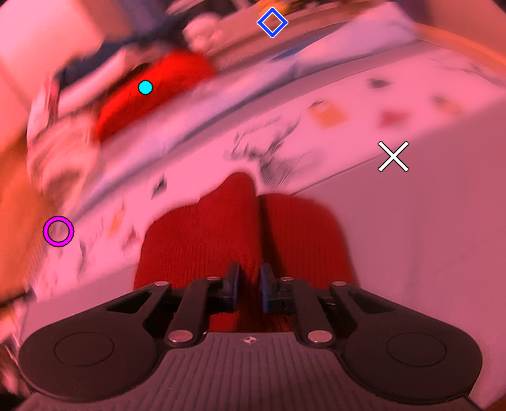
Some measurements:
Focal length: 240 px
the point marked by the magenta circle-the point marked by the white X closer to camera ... the point marked by the white X
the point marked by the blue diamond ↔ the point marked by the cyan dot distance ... 83.3 cm
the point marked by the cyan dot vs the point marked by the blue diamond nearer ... the point marked by the cyan dot
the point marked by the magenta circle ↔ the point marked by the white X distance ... 136.7 cm
